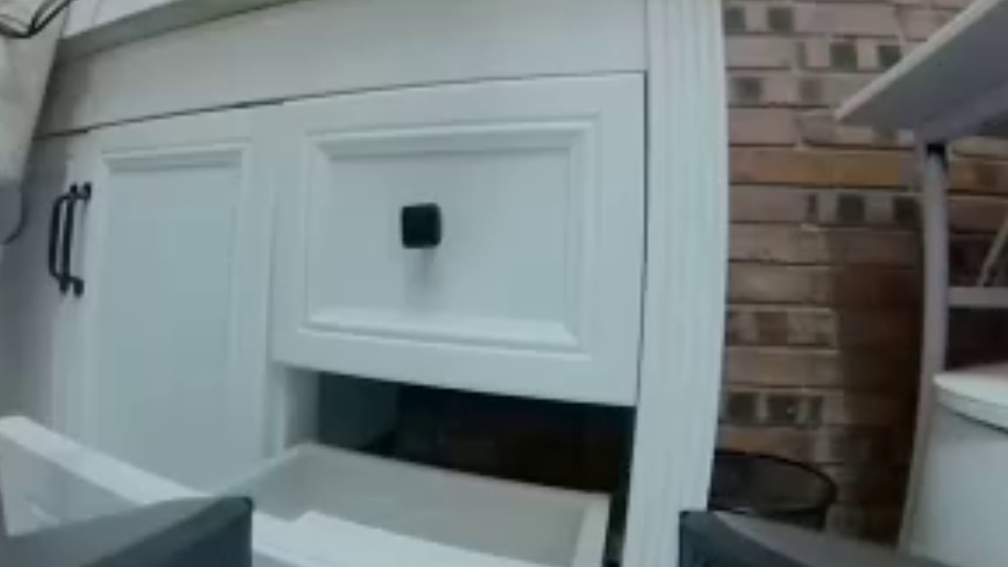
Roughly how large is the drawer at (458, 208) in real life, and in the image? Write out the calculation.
Physical size ≈ 21.2 cm
Opposite edges: (458, 85), (458, 386)
Apparent size = 386 - 85 = 301 px
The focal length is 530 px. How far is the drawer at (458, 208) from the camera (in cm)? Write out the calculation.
Depth = focal length * physical size / apparent size = 530 * 21.2 / 301 = 37.3 cm
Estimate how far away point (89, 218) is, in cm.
51.8
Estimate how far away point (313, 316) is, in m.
0.41
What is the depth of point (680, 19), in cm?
31.3
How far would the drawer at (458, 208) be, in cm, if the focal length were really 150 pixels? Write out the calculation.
Depth = focal length * physical size / apparent size = 150 * 21.2 / 301 = 10.6 cm
